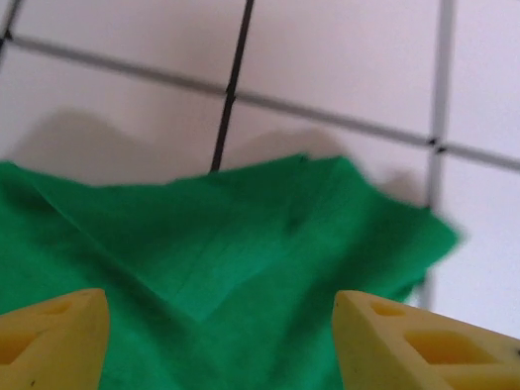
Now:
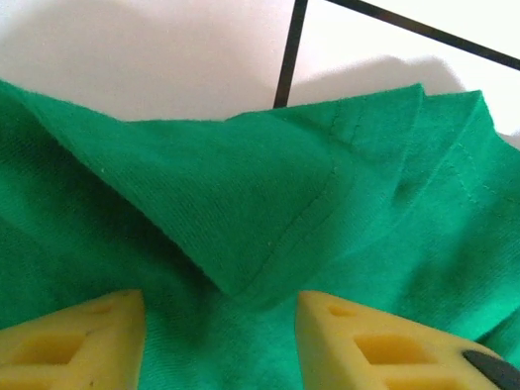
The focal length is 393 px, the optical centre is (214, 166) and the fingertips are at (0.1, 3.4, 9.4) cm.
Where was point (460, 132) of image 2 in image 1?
[328, 184]
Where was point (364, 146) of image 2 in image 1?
[258, 196]
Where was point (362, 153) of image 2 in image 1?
[256, 202]
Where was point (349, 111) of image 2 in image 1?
[249, 174]
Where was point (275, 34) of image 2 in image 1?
[210, 125]
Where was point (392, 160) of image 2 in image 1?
[279, 206]
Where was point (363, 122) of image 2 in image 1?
[257, 181]
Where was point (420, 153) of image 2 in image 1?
[301, 200]
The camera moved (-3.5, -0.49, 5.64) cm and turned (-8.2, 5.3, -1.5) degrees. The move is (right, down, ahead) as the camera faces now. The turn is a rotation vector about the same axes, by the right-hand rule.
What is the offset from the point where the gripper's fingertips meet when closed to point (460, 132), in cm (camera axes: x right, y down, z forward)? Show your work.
Match in image 1: (328, 184)
Lens distortion: small
Corrected for the turn = (328, 184) rotated by (8.2, -5.3, 1.5) degrees = (290, 130)
Shift in x = 290 − 460 = -170 px
Pixels from centre = 290 − 214 = 76 px
Depth = (focal length × move right − pixels from centre × move ahead) / shift = (393 × (-3.5) − 76 × 5.64) / (-170) = (-1375.5 − 428.64) / (-170) = -1804.14 / (-170) = 10.6 cm
Right of the camera = (x − centre x) × depth / focal length = (460 − 214) × 10.6 / 393 = 6.6 cm
Down from the camera = (y − centre y) × depth / focal length = (132 − 166) × 10.6 / 393 = -0.9 cm
Offset = (right, down, depth) − fingertips = (6.6, -0.9, 10.6) − (0.1, 3.4, 9.4) = (6.5, -4.3, 1.2) cm
Between the fingers? no
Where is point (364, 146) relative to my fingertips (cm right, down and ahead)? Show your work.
Match in image 1: (258, 196)
Lens distortion: small
Corrected for the turn = (258, 196) rotated by (8.2, -5.3, 1.5) degrees = (221, 140)
Shift in x = 221 − 364 = -143 px
Pixels from centre = 221 − 214 = 7 px
Depth = (focal length × move right − pixels from centre × move ahead) / shift = (393 × (-3.5) − 7 × 5.64) / (-143) = (-1375.5 − 39.48) / (-143) = -1414.98 / (-143) = 9.9 cm
Right of the camera = (x − centre x) × depth / focal length = (364 − 214) × 9.9 / 393 = 3.8 cm
Down from the camera = (y − centre y) × depth / focal length = (146 − 166) × 9.9 / 393 = -0.5 cm
Offset = (right, down, depth) − fingertips = (3.8, -0.5, 9.9) − (0.1, 3.4, 9.4) = (3.7, -3.9, 0.5) cm
Between the fingers? no
